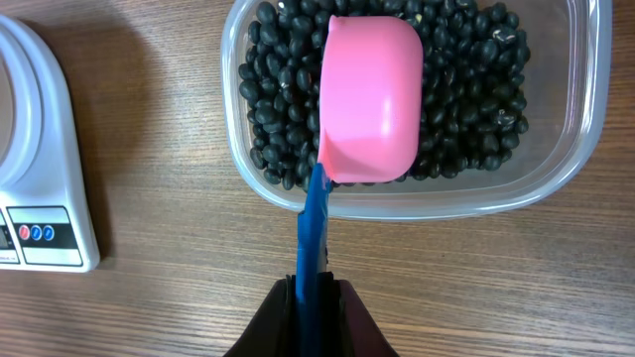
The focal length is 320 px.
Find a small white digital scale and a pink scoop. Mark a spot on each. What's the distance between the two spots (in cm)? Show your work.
Small white digital scale: pixel (47, 234), depth: about 27.0 cm
Pink scoop: pixel (373, 51), depth: about 11.3 cm
Difference across the image: about 26.5 cm
Depth difference = 27.0 - 11.3 = 15.7 cm
Distance = sqrt(difference across the image^2 + depth difference^2) = sqrt(26.5^2 + 15.7^2) = 30.8 cm
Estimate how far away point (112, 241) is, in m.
0.280
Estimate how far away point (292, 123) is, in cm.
15.8
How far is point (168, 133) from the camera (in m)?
0.252
